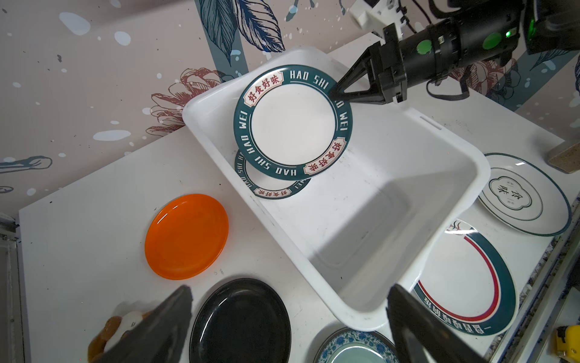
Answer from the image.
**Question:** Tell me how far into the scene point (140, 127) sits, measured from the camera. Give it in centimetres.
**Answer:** About 49.3 cm.

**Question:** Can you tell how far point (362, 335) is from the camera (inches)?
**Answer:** Roughly 12.4 in from the viewpoint.

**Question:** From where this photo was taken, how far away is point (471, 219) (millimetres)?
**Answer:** Somewhere near 412 mm.

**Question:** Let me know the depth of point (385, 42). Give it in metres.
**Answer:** Close to 0.248 m.

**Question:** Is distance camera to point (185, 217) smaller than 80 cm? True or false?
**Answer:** True.

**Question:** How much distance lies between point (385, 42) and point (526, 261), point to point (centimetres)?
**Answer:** Best guess: 45.5 cm.

